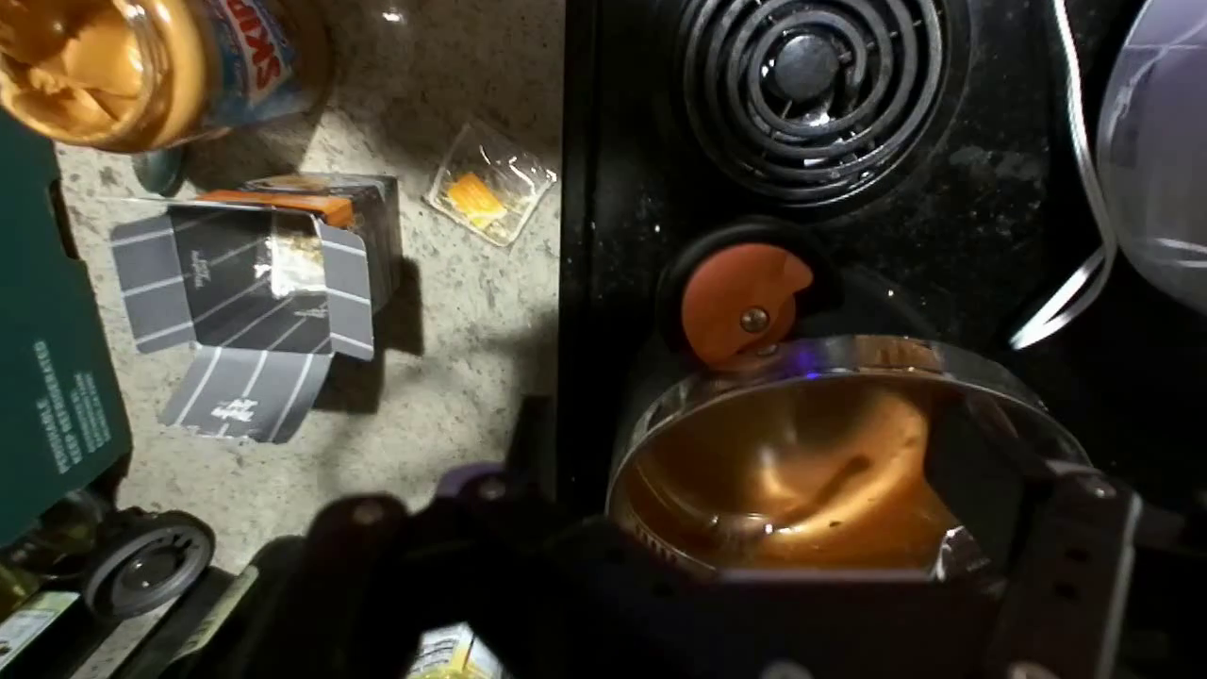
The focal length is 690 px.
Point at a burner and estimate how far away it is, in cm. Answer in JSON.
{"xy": [805, 66], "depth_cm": 40.4}
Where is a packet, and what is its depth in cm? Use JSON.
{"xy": [486, 193], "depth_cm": 49.2}
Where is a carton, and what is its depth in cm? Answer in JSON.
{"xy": [260, 273], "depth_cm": 47.8}
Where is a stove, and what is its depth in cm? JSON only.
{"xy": [622, 170], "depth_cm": 44.2}
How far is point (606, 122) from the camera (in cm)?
43.1
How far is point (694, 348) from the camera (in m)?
0.312
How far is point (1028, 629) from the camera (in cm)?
7.5
